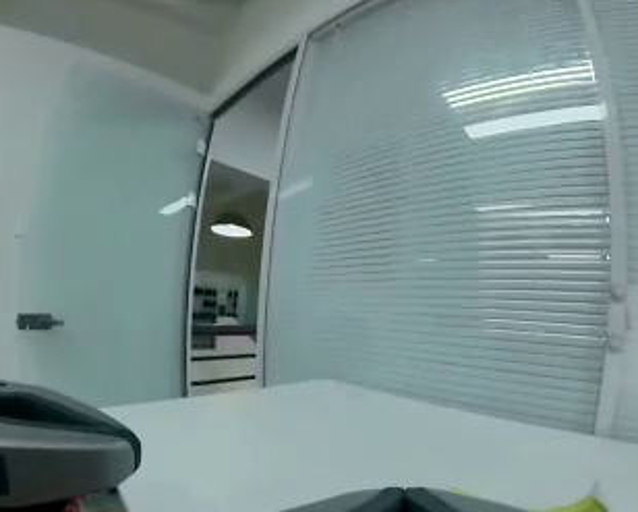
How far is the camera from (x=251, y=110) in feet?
6.73

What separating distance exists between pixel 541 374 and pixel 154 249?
1811 mm

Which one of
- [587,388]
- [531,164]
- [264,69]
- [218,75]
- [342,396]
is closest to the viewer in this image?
[587,388]

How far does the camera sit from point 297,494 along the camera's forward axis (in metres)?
0.28

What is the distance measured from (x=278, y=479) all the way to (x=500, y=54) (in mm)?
997

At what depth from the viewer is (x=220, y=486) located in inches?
11.66

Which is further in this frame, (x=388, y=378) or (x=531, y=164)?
(x=388, y=378)

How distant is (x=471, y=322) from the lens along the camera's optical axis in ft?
1.96

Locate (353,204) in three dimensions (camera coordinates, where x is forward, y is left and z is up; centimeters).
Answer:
(93.1, -9.6, 15.2)

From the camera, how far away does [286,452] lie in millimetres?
387

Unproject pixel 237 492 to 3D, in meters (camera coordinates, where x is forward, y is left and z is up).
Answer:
(0.284, 0.104, -0.246)

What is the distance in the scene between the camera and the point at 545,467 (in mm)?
276

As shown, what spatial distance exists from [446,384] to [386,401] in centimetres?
14.4

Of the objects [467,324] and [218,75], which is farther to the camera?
[218,75]

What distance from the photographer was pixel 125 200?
1612 millimetres

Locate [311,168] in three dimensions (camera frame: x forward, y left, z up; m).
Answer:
(1.113, 0.029, 0.298)

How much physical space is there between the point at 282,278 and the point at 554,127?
2.956 ft

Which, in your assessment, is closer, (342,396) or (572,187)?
(572,187)

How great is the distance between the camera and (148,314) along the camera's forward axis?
64.18 inches

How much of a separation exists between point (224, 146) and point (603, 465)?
233.3 cm

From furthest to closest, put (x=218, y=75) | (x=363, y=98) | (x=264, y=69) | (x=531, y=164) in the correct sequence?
(x=218, y=75), (x=264, y=69), (x=363, y=98), (x=531, y=164)

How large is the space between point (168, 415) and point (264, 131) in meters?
2.08

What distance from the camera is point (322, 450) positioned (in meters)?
0.39
